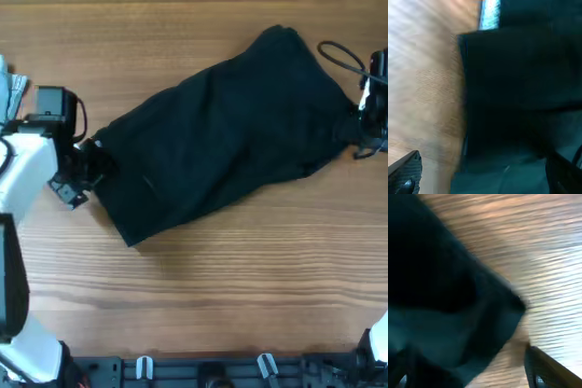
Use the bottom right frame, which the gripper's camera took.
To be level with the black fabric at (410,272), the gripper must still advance 1.4 centimeters.
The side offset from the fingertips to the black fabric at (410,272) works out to 3.3 centimeters to the left.
